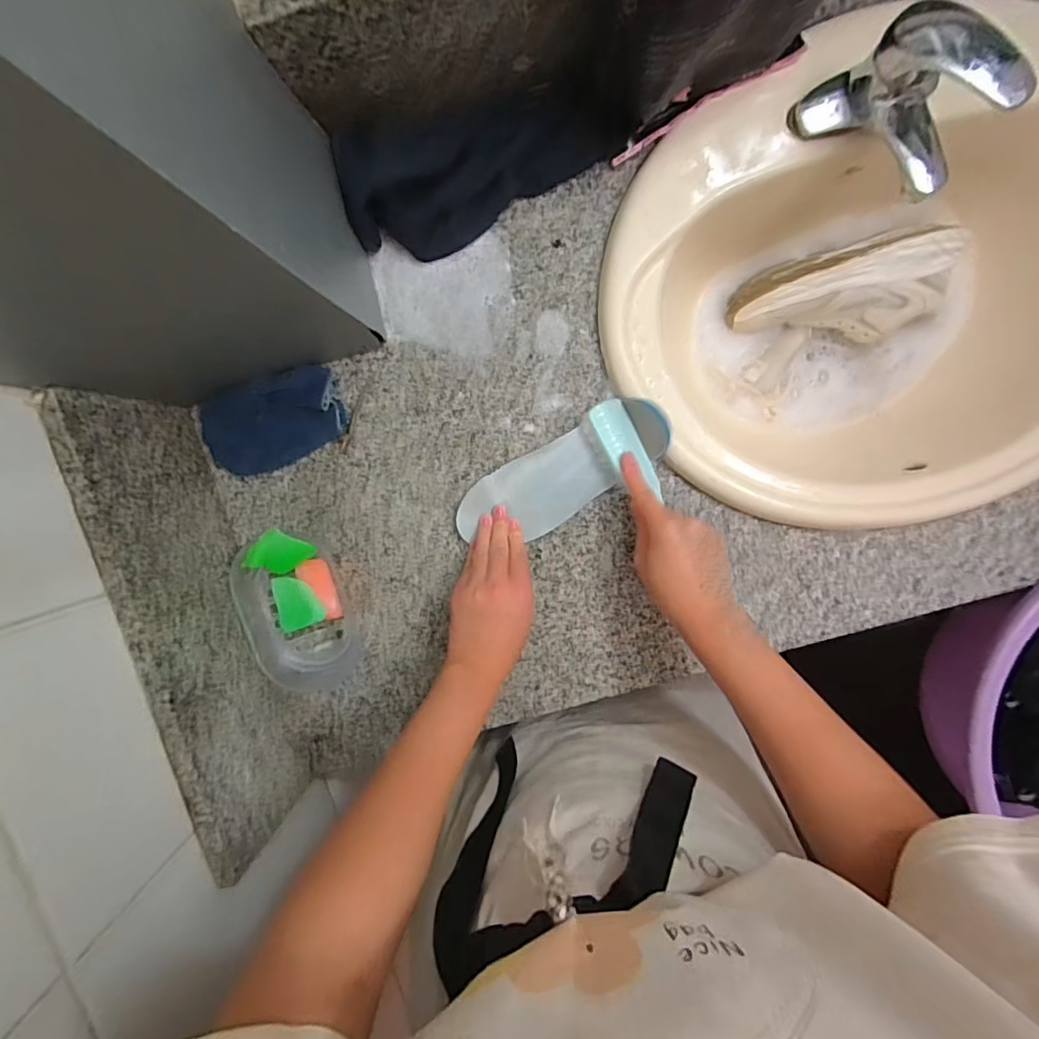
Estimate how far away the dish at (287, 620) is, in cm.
51.8
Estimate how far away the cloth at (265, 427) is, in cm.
51.7
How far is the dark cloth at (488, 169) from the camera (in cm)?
46.9
